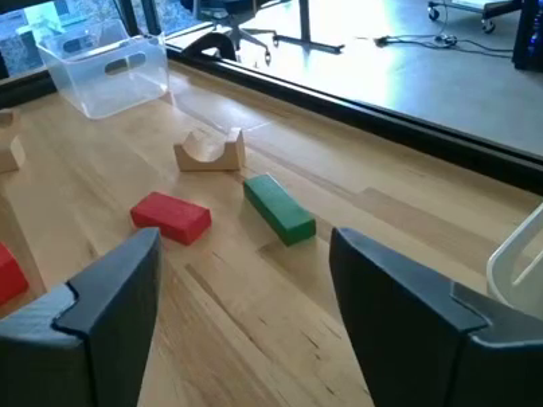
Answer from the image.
Side to side, the width of the green block seen at [289, 218] is about 1.1 in.
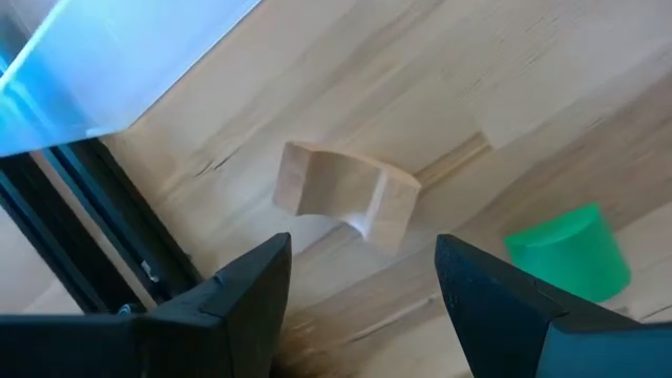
Side to side, the width of the tan arch-shaped block seen at [341, 185] is about 1.2 in.
